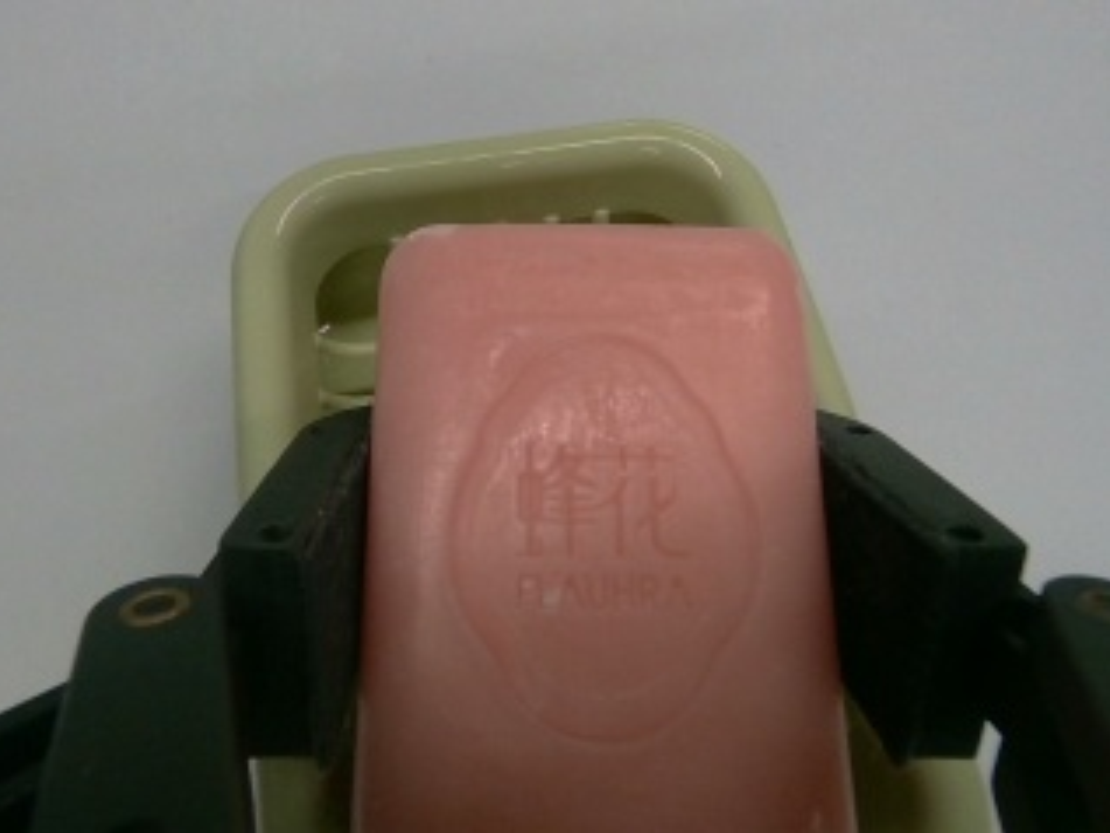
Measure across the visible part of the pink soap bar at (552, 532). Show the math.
Physical size ≈ 4.7 cm
Edge pixels: (369, 532), (821, 532)
Size in pixels = 821 - 369 = 452 px
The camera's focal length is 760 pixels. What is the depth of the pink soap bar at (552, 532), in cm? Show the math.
Depth = focal length * physical size / size in pixels = 760 * 4.7 / 452 = 7.9 cm
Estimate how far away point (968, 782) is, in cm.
7.6
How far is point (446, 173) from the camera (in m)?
0.120
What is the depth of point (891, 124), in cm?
16.4
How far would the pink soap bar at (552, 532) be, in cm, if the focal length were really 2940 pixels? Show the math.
Depth = focal length * physical size / size in pixels = 2940 * 4.7 / 452 = 30.6 cm
